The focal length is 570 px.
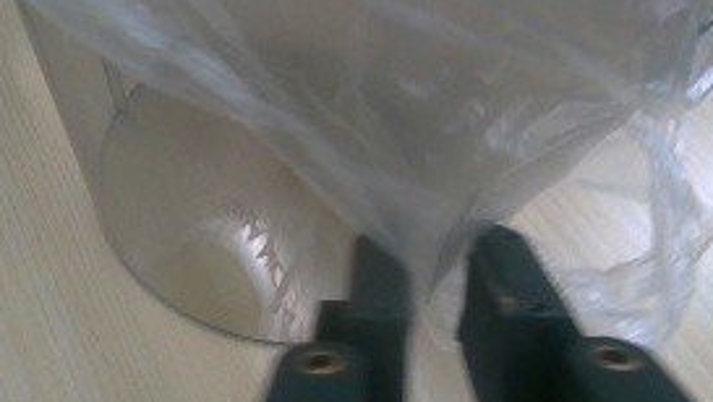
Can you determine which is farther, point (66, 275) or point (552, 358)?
point (66, 275)

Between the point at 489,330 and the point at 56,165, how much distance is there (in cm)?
17.4

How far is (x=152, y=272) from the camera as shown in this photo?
0.179 meters

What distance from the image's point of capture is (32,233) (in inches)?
7.29

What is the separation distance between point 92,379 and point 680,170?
27.3 cm

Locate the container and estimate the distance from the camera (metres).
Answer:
[184, 228], 0.171 metres

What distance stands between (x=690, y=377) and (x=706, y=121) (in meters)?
0.163

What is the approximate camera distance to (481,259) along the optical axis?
0.091 m

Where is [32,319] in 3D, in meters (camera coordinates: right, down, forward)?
(-0.096, 0.035, 0.171)

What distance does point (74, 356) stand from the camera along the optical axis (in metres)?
0.168

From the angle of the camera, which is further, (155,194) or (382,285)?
(155,194)

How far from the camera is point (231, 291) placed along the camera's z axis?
17.1 centimetres

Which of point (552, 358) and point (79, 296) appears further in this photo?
point (79, 296)

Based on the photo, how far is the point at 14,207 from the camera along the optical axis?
7.42 inches

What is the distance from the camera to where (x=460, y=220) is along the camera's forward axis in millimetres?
124

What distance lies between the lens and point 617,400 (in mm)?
60

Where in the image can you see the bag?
(458, 71)

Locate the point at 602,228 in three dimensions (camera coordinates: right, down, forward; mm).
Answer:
(103, 12, 234)
